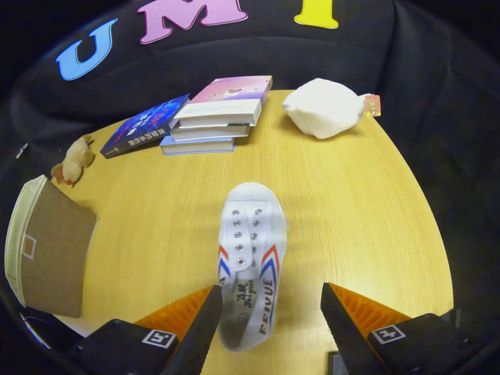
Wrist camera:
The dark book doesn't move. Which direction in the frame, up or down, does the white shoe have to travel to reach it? up
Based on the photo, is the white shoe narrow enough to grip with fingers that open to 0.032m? nope
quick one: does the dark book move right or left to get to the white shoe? right
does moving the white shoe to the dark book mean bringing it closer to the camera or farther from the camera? farther
